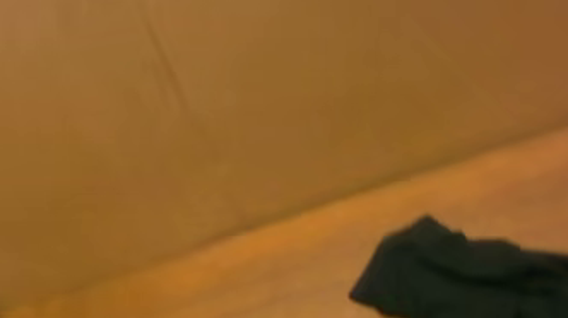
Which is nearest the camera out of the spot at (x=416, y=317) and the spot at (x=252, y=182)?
spot at (x=416, y=317)
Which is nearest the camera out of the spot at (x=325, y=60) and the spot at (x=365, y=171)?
spot at (x=325, y=60)
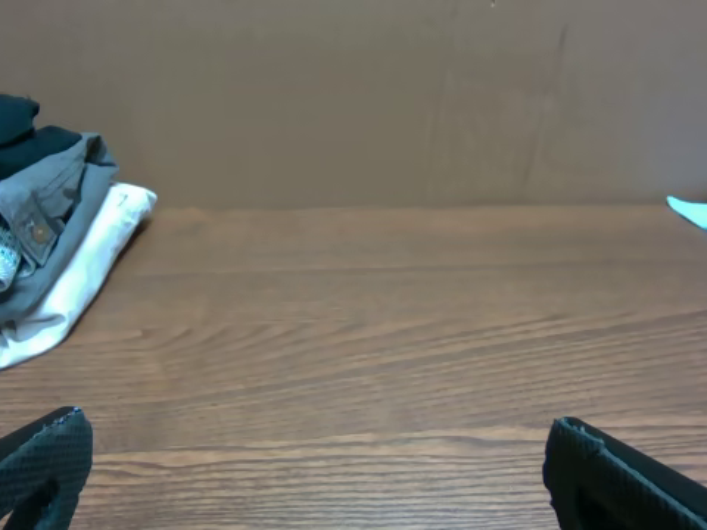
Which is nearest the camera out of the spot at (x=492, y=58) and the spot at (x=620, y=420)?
spot at (x=620, y=420)
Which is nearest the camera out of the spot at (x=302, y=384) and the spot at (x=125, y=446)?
spot at (x=125, y=446)
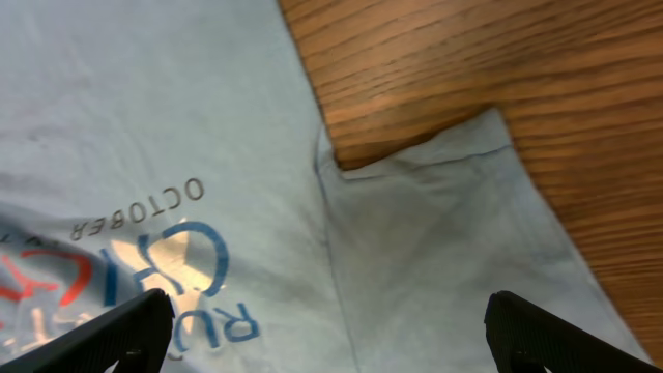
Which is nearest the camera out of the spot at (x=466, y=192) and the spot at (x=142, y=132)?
spot at (x=466, y=192)
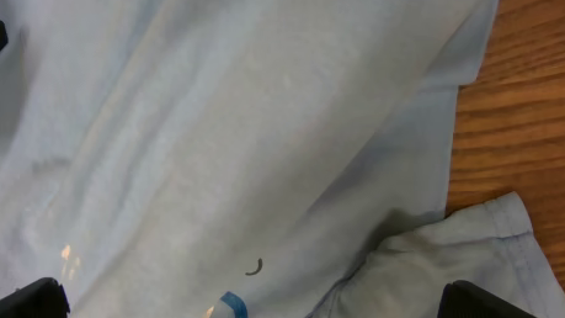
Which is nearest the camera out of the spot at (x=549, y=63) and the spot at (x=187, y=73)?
spot at (x=549, y=63)
